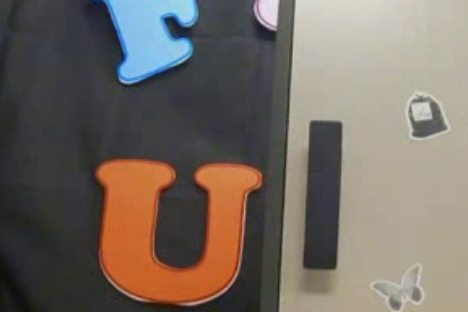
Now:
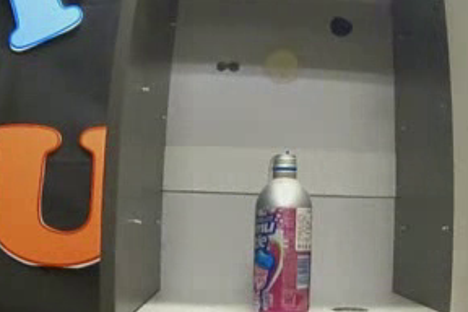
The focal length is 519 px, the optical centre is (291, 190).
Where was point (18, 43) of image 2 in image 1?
[127, 75]
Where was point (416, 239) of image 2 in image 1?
out of view
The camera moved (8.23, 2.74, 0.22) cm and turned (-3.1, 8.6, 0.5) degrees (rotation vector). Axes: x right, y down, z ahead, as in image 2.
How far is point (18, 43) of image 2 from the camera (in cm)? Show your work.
Match in image 1: (127, 75)
Lens distortion: too large to triangulate
Estimated depth ≈ 95.3 cm
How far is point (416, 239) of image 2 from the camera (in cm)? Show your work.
Match in image 1: out of view, so can't triangulate
Estimated depth ≈ 68.1 cm
